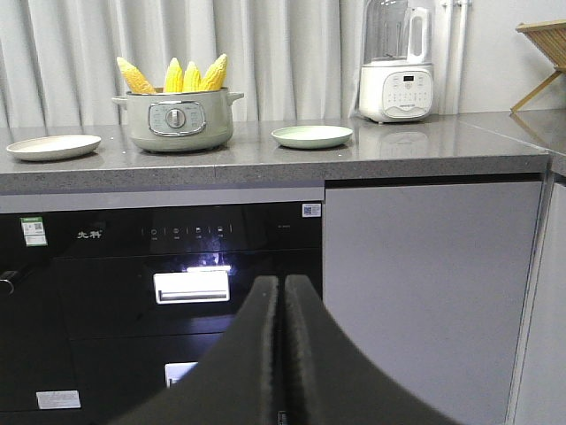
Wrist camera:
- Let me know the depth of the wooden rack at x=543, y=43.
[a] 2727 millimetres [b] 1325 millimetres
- [b] 1325 millimetres
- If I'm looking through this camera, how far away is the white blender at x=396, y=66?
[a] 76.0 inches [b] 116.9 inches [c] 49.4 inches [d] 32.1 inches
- [c] 49.4 inches
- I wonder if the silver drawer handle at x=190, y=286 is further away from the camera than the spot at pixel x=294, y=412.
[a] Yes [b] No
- [a] Yes
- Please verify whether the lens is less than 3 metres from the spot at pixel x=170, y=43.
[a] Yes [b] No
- [a] Yes
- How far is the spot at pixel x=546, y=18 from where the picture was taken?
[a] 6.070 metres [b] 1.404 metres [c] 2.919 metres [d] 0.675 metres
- [b] 1.404 metres
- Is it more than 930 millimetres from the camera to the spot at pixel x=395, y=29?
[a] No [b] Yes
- [b] Yes
